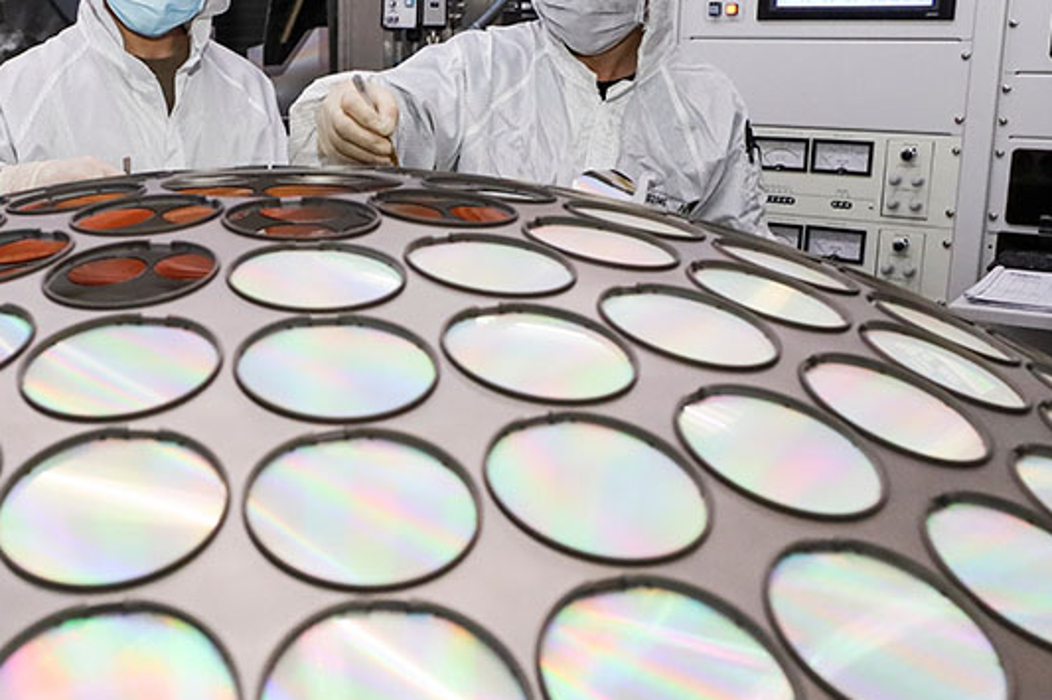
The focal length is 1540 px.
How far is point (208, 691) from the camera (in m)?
0.712
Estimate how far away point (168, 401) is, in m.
0.808
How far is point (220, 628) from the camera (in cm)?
72.7
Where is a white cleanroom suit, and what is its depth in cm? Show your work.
Location: (555, 89)
Edge pixels: (297, 140), (681, 44)
Size in pixels = √((681 − 297)² + (140 − 44)²) = 396 px
Real size ≈ 50.6 cm
Distance from the camera = focal length × real size / size in pixels = 1540 × 50.6 / 396 = 196.8 cm
